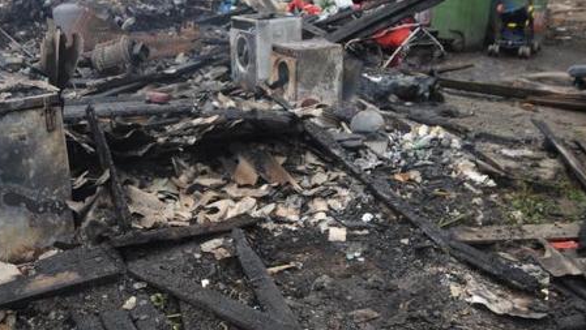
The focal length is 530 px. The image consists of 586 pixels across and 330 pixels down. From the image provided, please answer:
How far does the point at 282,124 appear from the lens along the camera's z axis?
15.4 ft

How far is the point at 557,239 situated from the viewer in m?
4.16

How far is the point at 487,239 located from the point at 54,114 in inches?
121

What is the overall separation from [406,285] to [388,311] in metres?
0.31

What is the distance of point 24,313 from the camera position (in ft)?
9.32

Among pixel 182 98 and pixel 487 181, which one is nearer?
pixel 487 181

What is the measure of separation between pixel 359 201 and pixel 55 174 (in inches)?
93.0

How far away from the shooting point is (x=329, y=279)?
3.49 meters

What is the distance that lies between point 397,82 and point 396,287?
160 inches

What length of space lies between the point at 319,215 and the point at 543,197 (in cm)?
196

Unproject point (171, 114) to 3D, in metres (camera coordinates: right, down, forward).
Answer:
(-1.20, -0.50, 5.06)

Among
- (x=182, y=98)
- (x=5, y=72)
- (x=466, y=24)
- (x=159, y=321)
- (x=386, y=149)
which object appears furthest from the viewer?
(x=466, y=24)

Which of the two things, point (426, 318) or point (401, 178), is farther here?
point (401, 178)

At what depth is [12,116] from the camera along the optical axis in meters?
3.01

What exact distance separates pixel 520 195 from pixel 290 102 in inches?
104

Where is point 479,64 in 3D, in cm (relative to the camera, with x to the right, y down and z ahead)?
(307, -171, 951)

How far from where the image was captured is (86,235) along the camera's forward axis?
344 centimetres

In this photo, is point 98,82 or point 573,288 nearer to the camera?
point 573,288

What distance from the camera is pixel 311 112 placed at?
19.1ft

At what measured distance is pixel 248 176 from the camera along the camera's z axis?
174 inches

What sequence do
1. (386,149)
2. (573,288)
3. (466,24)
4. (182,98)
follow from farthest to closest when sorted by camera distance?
(466,24), (182,98), (386,149), (573,288)

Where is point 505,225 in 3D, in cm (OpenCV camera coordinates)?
(156, 45, 431)

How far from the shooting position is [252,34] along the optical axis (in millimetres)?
6776
